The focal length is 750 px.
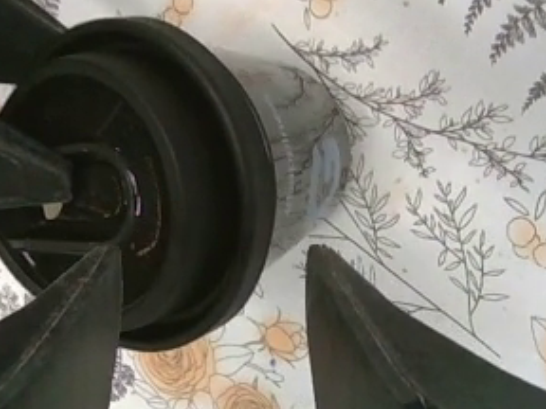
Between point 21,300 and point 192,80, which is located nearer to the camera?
point 192,80

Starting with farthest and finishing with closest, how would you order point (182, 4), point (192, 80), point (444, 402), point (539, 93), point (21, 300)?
1. point (21, 300)
2. point (182, 4)
3. point (539, 93)
4. point (192, 80)
5. point (444, 402)

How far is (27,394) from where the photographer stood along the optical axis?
0.078 m

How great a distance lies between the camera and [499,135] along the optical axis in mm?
243

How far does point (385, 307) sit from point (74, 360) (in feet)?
0.146

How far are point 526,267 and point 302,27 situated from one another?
0.112 m

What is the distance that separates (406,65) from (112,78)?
0.118m

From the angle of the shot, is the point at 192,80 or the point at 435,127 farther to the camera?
the point at 435,127

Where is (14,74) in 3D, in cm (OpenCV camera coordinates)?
(-7.8, -3.9, 21.9)

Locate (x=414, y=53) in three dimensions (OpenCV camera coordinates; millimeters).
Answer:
(47, -51, 251)

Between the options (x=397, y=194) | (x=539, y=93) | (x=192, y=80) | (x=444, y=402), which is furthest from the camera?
(x=397, y=194)

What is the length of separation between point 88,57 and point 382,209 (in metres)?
0.128

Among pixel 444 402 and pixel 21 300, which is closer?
pixel 444 402

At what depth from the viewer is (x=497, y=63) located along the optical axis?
0.786ft

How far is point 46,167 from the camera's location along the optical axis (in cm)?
18.1

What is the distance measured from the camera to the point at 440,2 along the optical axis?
244 mm

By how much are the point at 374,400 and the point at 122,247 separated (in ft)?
0.355

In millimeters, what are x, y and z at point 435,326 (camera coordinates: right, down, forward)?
(56, 42, 265)

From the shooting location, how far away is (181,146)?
16.6 centimetres

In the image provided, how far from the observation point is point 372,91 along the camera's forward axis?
0.851ft

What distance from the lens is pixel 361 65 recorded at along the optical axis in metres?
0.260

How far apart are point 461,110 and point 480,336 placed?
0.250 ft

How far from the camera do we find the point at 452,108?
0.815ft
